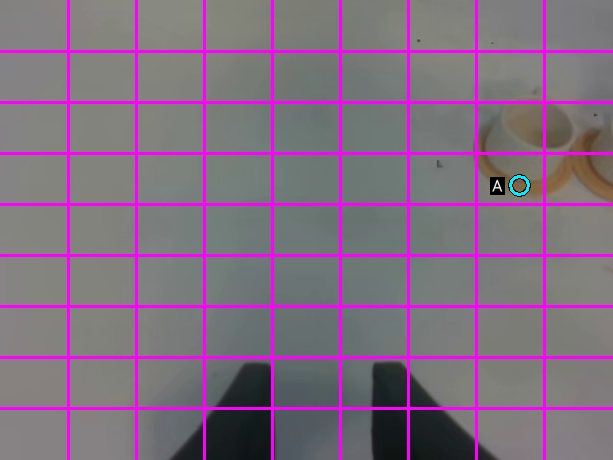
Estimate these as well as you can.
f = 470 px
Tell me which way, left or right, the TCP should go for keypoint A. right
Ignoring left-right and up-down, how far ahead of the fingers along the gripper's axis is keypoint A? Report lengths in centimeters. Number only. 28.8
